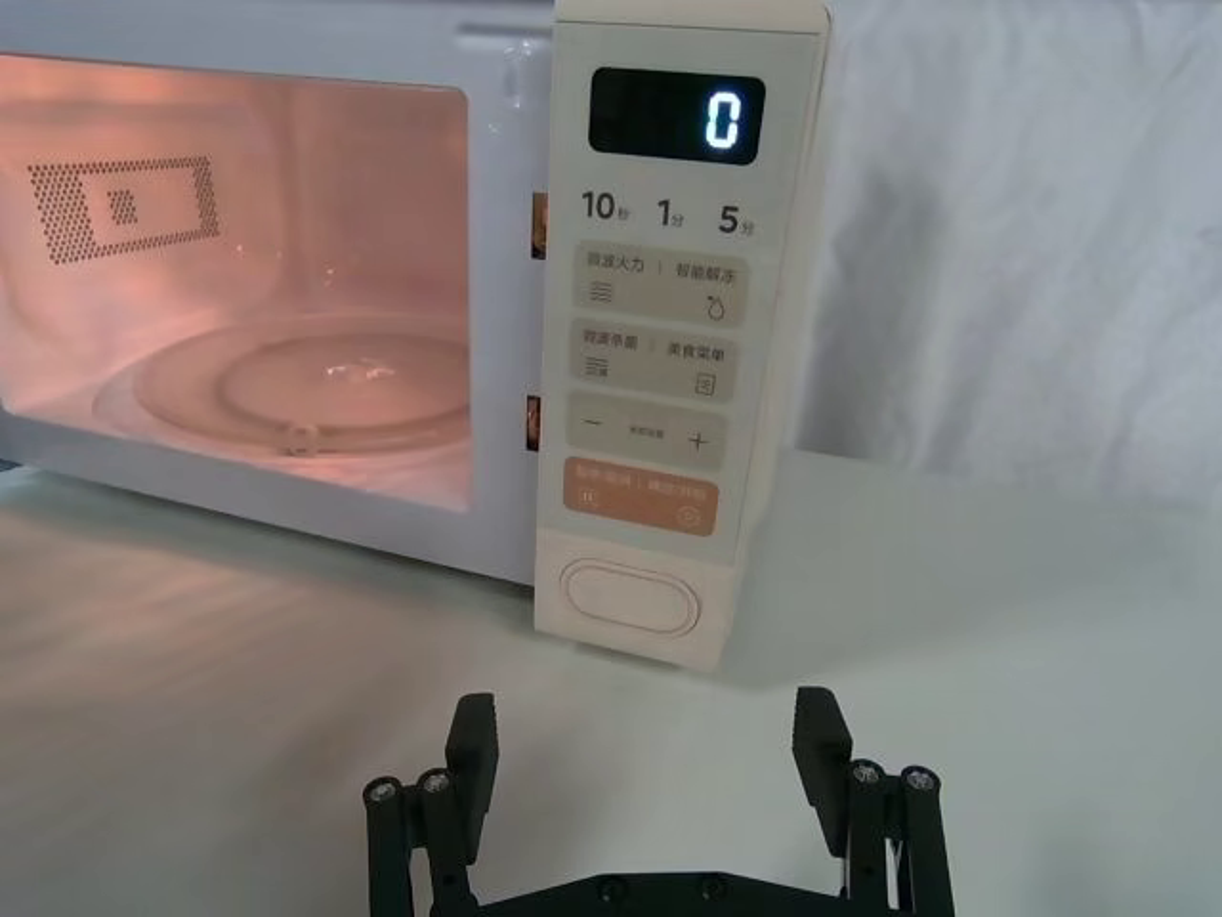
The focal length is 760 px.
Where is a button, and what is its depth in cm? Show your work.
Pixel: (642, 600)
Edges: (561, 582), (698, 612)
Apparent span = sqrt((698 - 561)^2 + (612 - 582)^2) = 140 px
Real span: about 5.6 cm
Depth = focal length * real span / apparent span = 760 * 5.6 / 140 = 30.4 cm
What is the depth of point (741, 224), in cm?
23.3
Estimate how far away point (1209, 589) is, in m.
0.419
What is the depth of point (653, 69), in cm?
22.1
